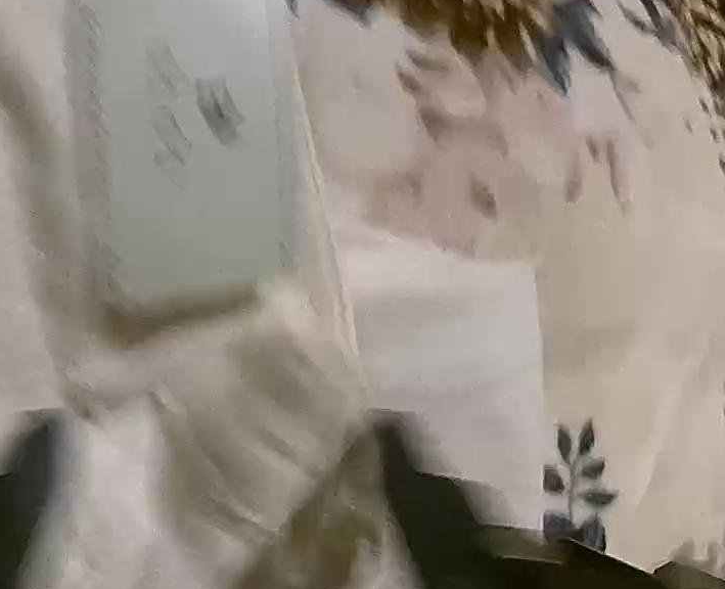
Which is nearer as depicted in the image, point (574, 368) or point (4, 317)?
point (4, 317)

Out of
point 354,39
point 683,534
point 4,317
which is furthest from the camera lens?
point 683,534

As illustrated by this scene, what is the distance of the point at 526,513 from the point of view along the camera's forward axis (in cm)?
27.1

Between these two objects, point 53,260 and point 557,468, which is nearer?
point 53,260

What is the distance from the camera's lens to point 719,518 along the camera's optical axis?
0.342 metres

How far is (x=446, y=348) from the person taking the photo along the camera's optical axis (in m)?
0.263

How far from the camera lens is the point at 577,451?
0.294 m

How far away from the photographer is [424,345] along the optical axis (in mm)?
258

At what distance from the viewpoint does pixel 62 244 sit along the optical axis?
19.4cm

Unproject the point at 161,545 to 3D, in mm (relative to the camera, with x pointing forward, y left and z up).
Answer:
(176, 58, -78)

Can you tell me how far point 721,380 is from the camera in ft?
1.197

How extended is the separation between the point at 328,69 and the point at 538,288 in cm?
13.8

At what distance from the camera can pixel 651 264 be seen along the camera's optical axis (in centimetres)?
33.1

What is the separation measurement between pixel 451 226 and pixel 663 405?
0.177m

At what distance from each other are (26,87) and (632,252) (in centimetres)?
30.3

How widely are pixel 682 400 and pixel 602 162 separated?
0.147 m

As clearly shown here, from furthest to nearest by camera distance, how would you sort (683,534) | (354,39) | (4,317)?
(683,534) > (354,39) > (4,317)

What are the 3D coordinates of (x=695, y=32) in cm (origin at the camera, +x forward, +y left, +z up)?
(43.0, -28.5, 20.0)

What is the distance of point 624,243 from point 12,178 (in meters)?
0.293

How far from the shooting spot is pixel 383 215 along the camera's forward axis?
25.6 cm

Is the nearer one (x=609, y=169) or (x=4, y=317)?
(x=4, y=317)

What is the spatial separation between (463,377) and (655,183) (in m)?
0.181

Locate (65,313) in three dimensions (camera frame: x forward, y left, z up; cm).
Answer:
(19.2, 9.8, -0.7)
